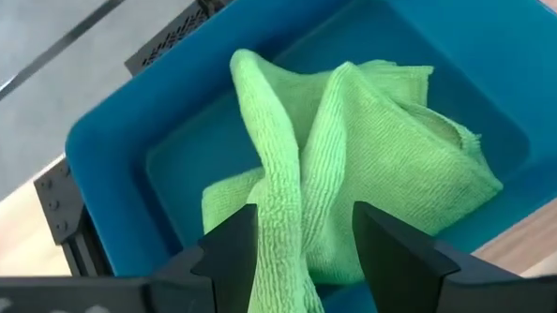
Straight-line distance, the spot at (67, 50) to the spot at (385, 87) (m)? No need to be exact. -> 1.73m
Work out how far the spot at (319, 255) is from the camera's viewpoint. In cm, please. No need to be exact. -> 16cm
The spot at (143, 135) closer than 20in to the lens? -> yes
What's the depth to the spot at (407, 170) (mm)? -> 172mm
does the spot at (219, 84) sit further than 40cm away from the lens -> no
